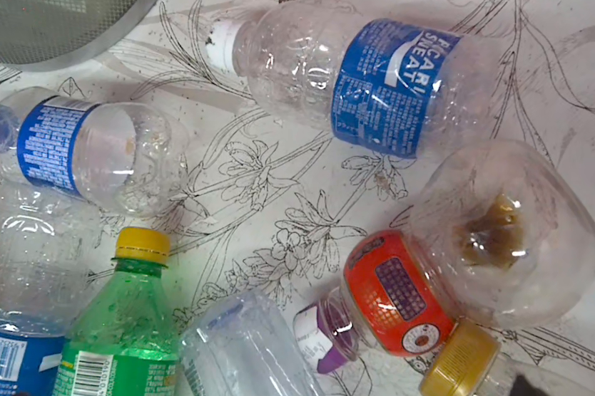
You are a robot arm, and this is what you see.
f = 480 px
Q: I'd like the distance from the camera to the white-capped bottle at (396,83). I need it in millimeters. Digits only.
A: 232
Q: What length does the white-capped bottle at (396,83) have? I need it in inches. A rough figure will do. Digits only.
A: 6
